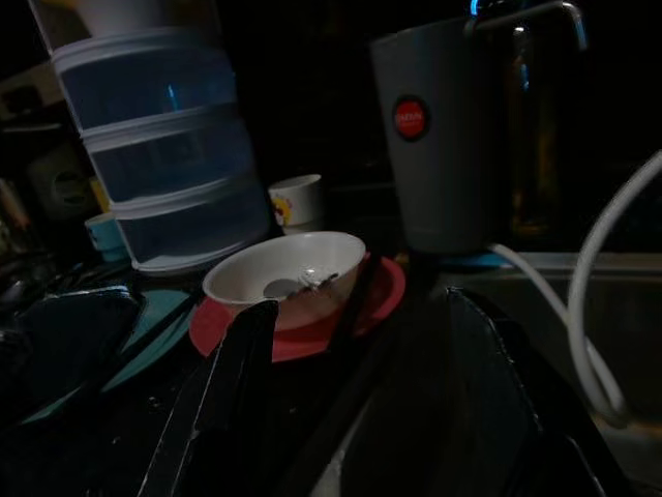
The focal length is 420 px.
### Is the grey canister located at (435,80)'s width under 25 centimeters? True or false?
True.

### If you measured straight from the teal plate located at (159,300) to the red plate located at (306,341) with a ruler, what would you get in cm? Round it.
22 centimeters.

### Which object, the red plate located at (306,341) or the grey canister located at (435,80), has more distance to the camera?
The grey canister.

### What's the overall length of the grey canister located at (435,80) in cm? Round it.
23 centimeters.

